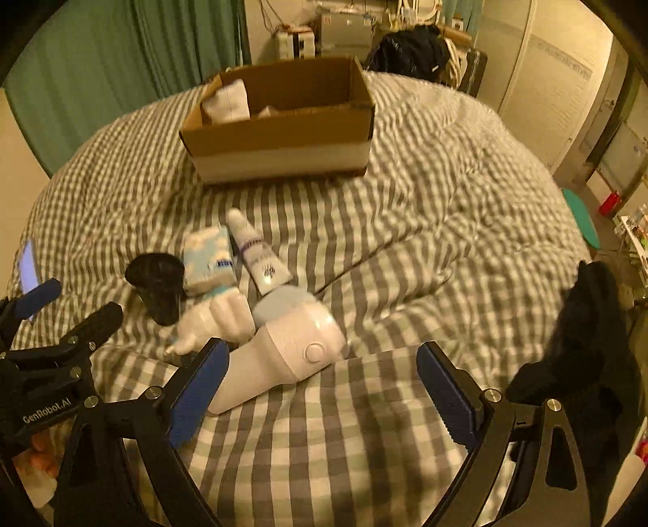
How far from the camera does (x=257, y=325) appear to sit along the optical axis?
0.197m

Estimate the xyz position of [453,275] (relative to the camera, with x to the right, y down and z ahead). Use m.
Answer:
(0.137, 0.003, 0.238)

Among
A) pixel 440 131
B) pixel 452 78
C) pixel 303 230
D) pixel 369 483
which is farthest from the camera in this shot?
pixel 452 78

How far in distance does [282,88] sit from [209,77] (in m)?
2.232

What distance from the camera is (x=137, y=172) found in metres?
0.341

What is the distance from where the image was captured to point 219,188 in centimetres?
31.1

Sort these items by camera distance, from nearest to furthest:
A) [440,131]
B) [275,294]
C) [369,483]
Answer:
[369,483], [275,294], [440,131]

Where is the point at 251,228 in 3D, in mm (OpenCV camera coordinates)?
(-77, -46, 258)

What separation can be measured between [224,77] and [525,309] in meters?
0.519

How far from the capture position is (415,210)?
0.318 metres

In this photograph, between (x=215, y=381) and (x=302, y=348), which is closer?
(x=215, y=381)

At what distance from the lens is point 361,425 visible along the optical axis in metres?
0.117

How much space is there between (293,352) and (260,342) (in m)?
0.022

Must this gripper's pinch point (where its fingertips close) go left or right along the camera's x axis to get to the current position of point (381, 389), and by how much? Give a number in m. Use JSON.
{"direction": "right", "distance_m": 0.033}

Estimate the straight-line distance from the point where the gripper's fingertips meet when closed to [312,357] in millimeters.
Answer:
13

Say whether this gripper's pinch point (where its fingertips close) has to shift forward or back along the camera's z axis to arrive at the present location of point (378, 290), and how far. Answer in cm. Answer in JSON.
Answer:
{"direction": "forward", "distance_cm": 6.7}

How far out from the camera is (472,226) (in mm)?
302

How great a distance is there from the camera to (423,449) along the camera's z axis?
0.097 metres

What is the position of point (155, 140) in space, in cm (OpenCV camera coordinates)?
(-34.1, -26.7, 37.1)

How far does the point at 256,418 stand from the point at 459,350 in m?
0.147

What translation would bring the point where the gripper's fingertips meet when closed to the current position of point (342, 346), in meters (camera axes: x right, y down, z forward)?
(0.010, 0.007, 0.013)

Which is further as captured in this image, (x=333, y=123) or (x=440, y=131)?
(x=440, y=131)

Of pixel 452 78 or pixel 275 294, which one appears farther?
pixel 452 78

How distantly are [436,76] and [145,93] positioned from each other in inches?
85.07

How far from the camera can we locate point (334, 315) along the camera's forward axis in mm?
188

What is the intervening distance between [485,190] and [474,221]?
63 mm

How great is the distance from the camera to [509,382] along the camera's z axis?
0.550 feet
